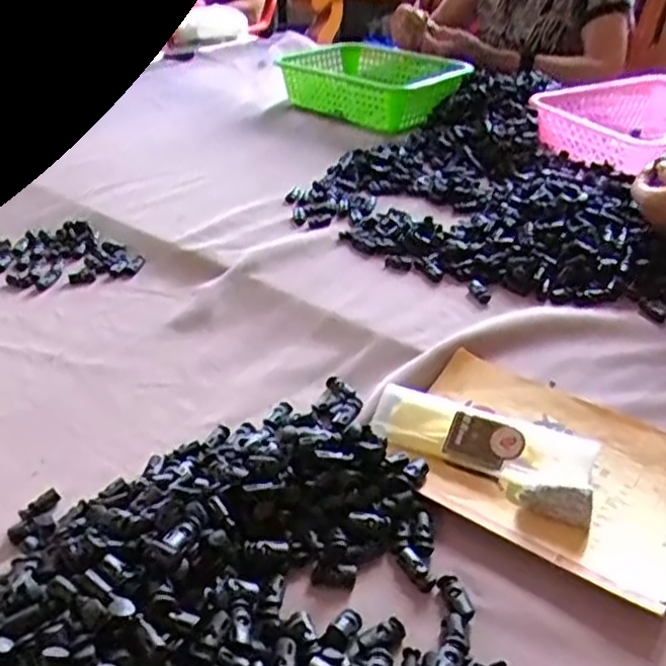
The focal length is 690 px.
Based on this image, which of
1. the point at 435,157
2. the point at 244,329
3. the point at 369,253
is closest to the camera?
the point at 244,329

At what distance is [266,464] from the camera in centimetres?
44.6

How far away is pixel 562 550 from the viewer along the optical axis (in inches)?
16.61

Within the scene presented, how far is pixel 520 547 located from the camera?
42.4 centimetres

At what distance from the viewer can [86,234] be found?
2.612 feet

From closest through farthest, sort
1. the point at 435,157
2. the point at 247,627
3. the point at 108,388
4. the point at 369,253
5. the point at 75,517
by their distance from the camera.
the point at 247,627 < the point at 75,517 < the point at 108,388 < the point at 369,253 < the point at 435,157

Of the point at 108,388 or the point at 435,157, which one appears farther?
the point at 435,157

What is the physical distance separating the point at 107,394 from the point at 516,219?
446mm

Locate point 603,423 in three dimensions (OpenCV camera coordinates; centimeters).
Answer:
(19.9, 6.7, 50.5)

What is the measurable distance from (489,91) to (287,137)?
0.322 meters

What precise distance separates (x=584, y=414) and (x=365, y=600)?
22.2 centimetres

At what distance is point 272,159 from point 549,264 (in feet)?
1.763

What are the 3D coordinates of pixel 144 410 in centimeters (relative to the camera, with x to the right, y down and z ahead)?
(-15.2, 6.2, 55.4)

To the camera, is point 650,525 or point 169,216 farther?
point 169,216

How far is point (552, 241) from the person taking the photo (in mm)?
691

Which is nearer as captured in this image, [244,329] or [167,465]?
[167,465]

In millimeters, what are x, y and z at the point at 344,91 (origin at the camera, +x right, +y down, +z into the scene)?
(18, -375, 1065)

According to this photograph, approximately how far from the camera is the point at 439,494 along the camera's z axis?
458 mm

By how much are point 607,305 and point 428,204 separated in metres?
0.266

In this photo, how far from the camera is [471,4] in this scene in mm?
1350

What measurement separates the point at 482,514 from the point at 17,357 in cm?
42.9

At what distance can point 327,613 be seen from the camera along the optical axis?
15.82 inches

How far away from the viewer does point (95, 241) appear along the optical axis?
30.87 inches
